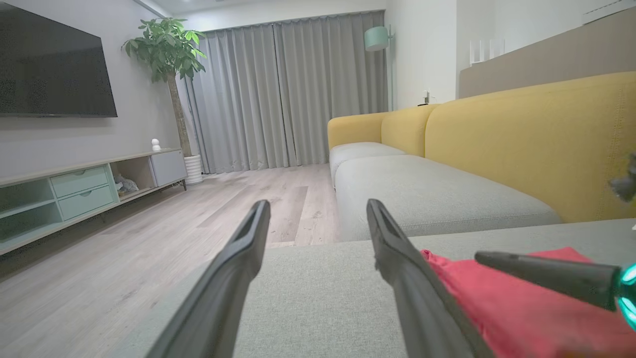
the spot at [120, 53] camera depth - 231 cm
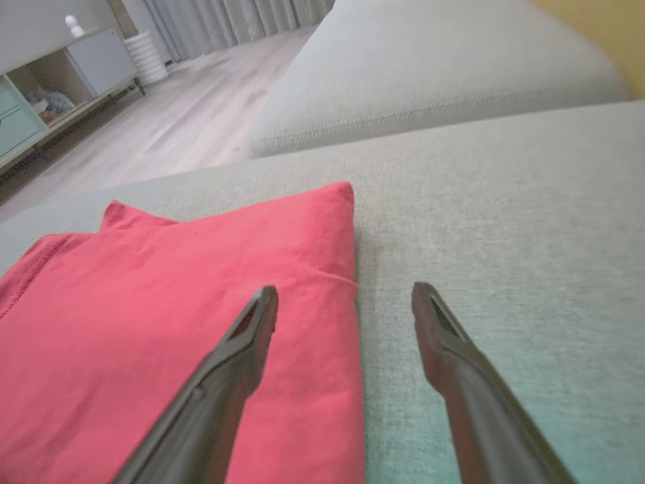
the spot at [585, 225] camera depth - 17 cm
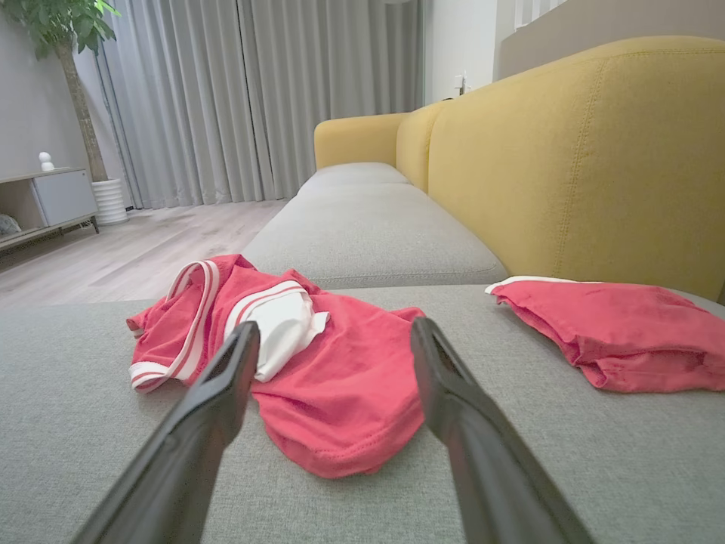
the spot at [294, 525] camera depth - 19 cm
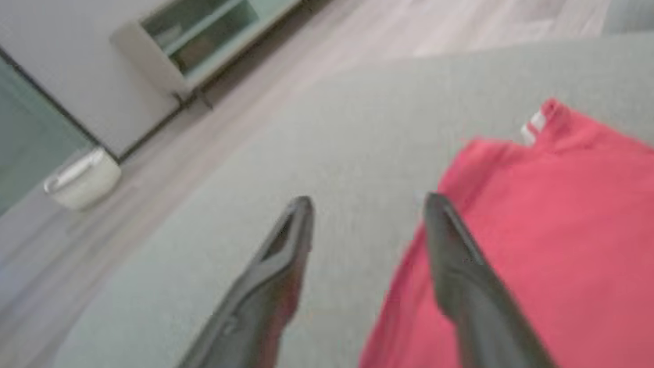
the spot at [106, 33] camera depth - 189 cm
